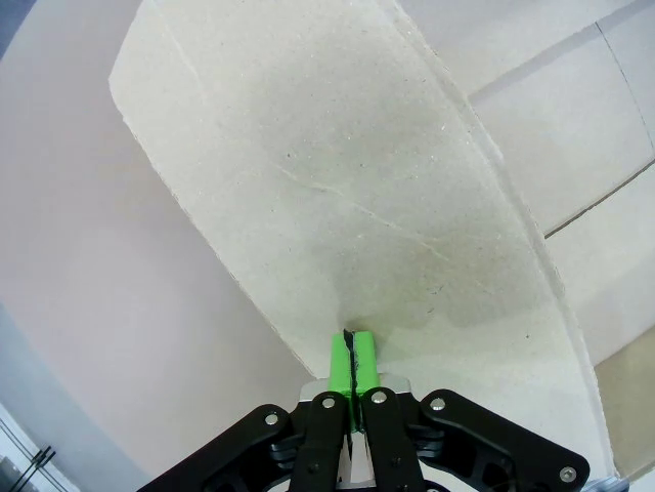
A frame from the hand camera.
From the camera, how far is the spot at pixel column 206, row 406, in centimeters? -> 29.8 centimeters
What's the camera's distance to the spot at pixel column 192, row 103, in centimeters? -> 12.2 centimeters
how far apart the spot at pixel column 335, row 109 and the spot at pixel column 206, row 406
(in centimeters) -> 28.5 centimeters
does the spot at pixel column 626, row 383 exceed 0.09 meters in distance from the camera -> yes
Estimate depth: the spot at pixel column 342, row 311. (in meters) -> 0.140 meters
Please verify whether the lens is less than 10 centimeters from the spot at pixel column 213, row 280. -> no
